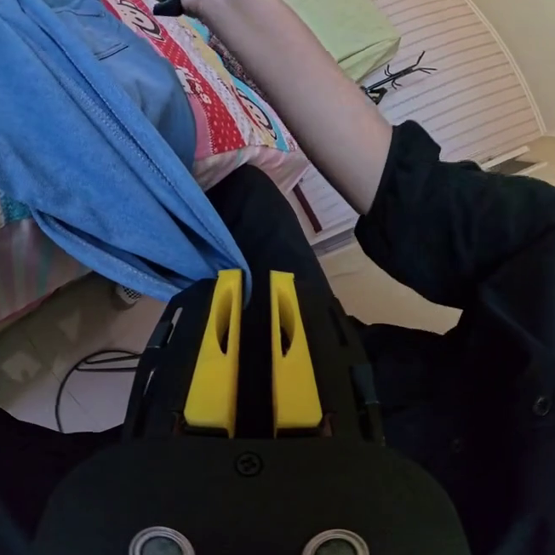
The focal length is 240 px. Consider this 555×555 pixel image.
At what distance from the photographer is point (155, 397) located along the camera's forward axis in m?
0.062

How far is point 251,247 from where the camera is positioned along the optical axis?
35.1cm

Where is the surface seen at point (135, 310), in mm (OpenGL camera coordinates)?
(-459, -107, -691)

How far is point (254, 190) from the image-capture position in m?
0.405

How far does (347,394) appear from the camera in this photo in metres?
0.068

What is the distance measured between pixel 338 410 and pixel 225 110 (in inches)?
18.23

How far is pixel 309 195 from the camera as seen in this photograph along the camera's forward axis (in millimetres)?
2399

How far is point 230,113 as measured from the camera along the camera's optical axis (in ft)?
1.230

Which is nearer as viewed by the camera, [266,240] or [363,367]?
[363,367]

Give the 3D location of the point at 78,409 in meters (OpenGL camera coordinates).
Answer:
(-0.517, -0.350, -0.435)

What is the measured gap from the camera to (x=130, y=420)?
0.056 meters

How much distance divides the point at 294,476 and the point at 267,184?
448 mm

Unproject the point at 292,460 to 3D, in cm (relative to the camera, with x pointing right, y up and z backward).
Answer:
(0.4, -4.3, -4.7)

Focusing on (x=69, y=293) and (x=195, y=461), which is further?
(x=69, y=293)

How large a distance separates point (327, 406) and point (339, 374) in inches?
0.49

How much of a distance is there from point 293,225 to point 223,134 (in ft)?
0.628

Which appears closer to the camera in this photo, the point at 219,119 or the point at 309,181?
the point at 219,119

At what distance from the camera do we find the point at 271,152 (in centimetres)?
53.1

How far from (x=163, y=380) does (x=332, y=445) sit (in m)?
0.053

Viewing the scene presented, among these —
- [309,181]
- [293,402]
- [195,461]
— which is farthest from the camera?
[309,181]

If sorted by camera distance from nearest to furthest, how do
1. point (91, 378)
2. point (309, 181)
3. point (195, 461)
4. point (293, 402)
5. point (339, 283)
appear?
point (195, 461) < point (293, 402) < point (91, 378) < point (339, 283) < point (309, 181)

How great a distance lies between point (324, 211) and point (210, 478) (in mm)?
2560

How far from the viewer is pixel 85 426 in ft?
1.413
